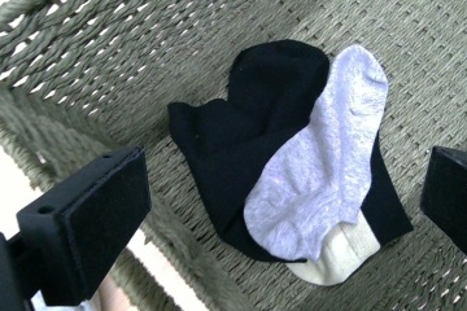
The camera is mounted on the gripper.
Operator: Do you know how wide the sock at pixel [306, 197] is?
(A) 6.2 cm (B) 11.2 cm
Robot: A
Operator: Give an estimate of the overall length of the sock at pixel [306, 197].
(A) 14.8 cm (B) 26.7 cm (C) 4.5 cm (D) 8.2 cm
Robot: A
